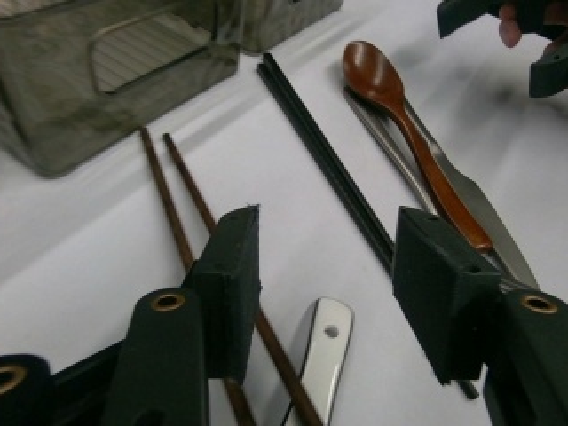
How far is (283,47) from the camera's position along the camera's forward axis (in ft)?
1.003

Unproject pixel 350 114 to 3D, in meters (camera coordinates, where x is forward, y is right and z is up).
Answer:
(0.265, 0.046, 0.068)

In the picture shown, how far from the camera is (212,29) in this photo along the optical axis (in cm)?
22.2

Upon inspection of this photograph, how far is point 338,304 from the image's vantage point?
0.555ft

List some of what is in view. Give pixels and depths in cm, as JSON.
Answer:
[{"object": "brown chopsticks", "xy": [171, 210], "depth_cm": 18.2}]

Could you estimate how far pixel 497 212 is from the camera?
231mm

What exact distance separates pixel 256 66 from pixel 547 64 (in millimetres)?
182

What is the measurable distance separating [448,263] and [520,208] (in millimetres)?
202

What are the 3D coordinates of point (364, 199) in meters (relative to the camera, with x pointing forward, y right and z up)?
(0.211, 0.045, 0.007)

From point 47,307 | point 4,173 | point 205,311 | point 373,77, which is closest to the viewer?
point 205,311

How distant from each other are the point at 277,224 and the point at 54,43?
120mm

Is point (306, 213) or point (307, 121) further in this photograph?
point (307, 121)

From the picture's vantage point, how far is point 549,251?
21.8 cm

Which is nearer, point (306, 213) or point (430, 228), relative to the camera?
point (430, 228)

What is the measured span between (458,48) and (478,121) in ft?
0.384

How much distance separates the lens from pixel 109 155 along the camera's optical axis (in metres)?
0.203

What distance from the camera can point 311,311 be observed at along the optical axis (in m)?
0.170

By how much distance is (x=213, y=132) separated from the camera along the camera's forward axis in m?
0.229
